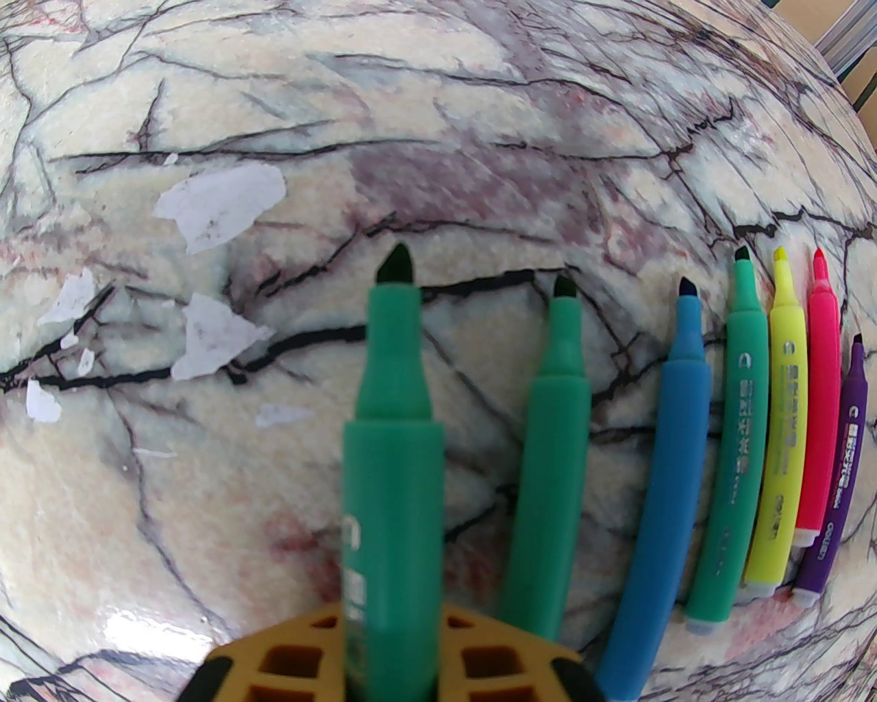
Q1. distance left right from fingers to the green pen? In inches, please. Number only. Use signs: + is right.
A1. -0.1

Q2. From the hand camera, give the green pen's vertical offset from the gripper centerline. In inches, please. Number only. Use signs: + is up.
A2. 1.8

